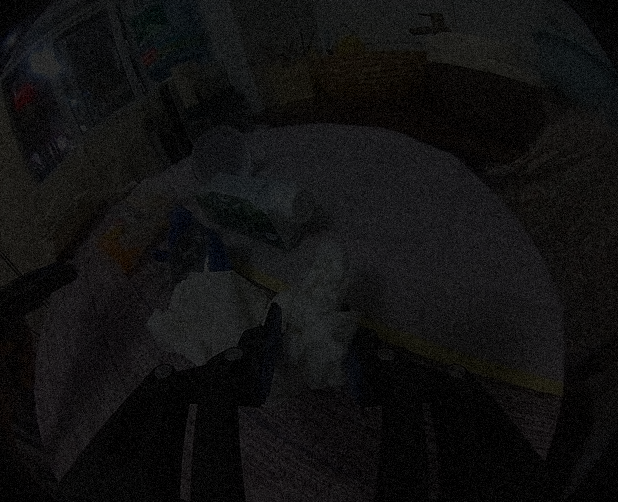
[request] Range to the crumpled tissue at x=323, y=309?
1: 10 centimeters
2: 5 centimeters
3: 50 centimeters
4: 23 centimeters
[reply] 1
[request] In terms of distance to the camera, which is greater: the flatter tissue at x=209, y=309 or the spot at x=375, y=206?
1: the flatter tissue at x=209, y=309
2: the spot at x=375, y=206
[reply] 2
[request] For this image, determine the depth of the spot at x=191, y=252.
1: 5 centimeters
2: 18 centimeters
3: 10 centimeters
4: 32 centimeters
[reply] 2
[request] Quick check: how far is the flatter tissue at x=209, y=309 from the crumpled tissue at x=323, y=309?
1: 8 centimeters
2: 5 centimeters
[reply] 1
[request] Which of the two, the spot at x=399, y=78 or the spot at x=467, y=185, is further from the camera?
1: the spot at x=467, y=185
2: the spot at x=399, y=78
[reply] 2
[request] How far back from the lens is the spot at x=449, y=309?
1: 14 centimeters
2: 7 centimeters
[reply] 1
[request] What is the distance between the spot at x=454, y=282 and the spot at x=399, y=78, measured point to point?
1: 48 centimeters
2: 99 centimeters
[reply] 1
